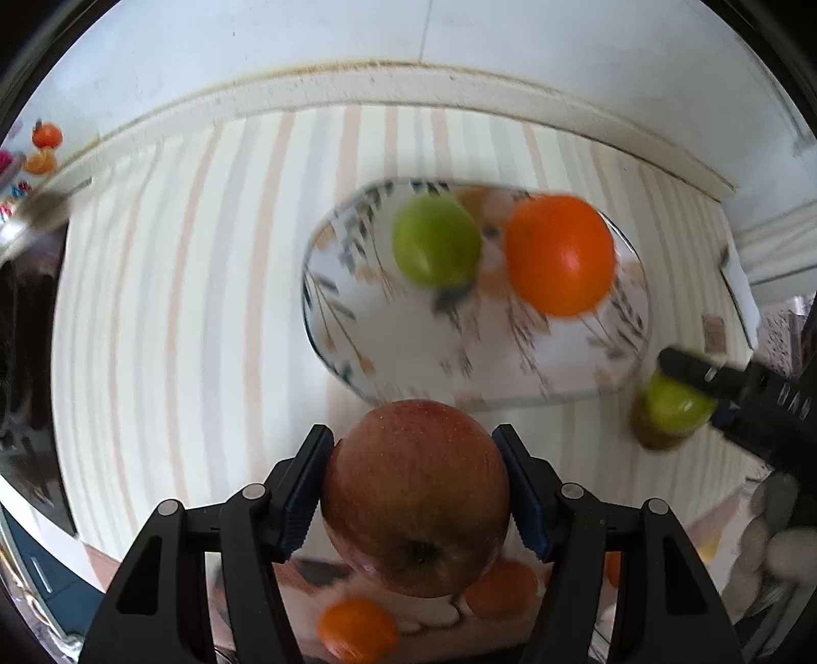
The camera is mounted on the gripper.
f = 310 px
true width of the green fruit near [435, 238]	5.5 cm
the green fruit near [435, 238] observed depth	17.7 cm
